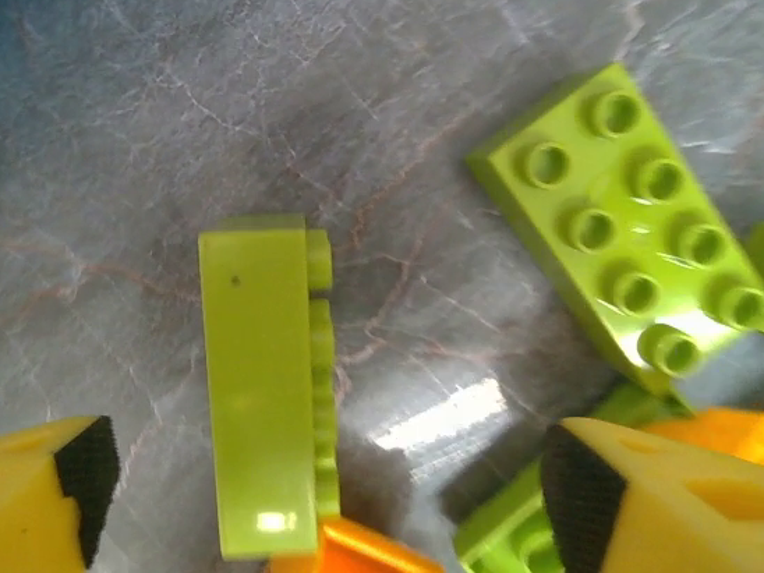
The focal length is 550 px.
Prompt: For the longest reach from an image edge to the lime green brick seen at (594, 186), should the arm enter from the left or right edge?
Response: Left

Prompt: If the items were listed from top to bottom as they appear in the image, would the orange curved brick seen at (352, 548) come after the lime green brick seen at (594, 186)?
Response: Yes

